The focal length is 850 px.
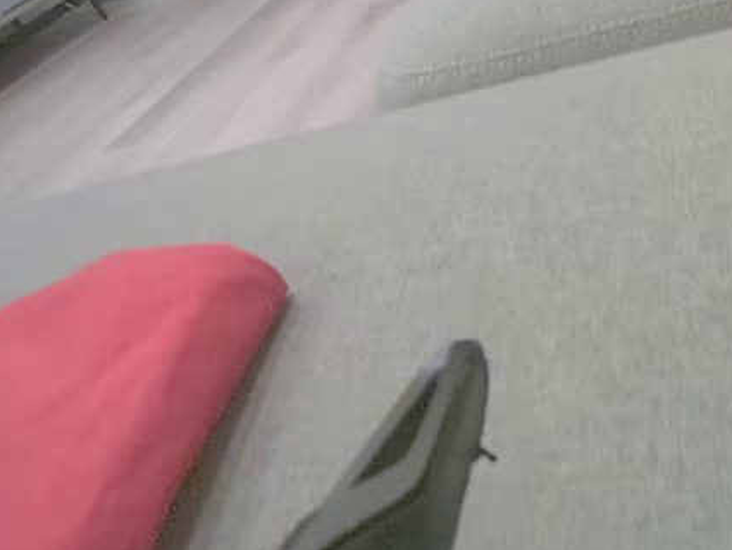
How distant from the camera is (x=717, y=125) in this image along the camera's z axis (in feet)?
0.883

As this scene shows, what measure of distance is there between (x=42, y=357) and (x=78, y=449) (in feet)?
0.167

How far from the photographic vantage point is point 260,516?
21.4 cm

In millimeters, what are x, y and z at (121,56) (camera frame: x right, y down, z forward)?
(-618, -581, 2587)

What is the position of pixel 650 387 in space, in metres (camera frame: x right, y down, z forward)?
(0.063, 0.026, 0.188)

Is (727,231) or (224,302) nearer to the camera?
(727,231)

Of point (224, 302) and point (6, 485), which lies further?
point (224, 302)

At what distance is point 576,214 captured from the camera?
0.257m

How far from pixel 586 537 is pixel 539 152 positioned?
0.565 ft

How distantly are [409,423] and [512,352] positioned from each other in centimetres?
12.7

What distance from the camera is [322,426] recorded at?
0.229 m

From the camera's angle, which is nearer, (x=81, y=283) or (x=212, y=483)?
(x=212, y=483)

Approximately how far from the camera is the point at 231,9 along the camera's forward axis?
2612 millimetres

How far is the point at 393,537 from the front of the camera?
82mm

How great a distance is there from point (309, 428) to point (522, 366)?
0.186 feet

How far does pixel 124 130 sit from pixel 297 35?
1.413 feet

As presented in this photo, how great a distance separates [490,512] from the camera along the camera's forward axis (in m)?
0.183

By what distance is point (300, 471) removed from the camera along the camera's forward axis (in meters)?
0.219

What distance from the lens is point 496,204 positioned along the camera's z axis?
28.3 cm

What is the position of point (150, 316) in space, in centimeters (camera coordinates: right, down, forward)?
(-5.5, 1.2, 26.0)

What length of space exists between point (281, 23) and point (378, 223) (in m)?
2.064
